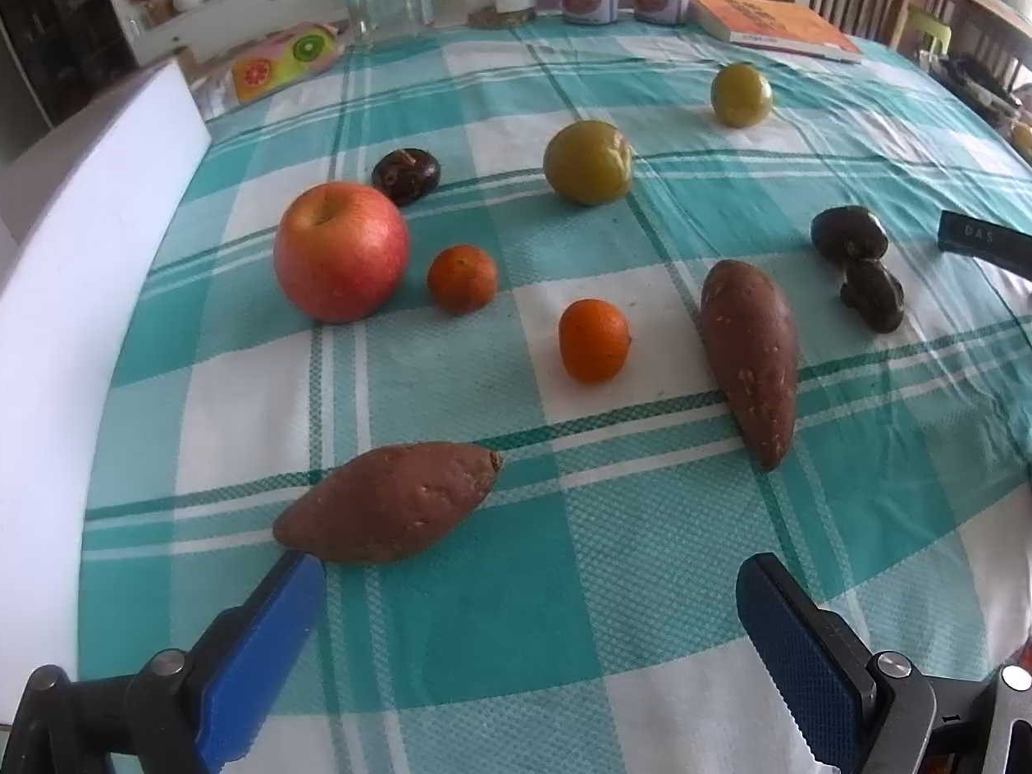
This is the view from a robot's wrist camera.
When you look at this photo, can you tell me which of the two, the bench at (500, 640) or the big red apple, is positioned farther away from the camera that took it?
the big red apple
Hey, how wide's the glossy tangerine? No need to be exact.
approx. 27 mm
Which sits closer to the camera, the reddish-brown sweet potato or the glossy tangerine, in this frame?
the reddish-brown sweet potato
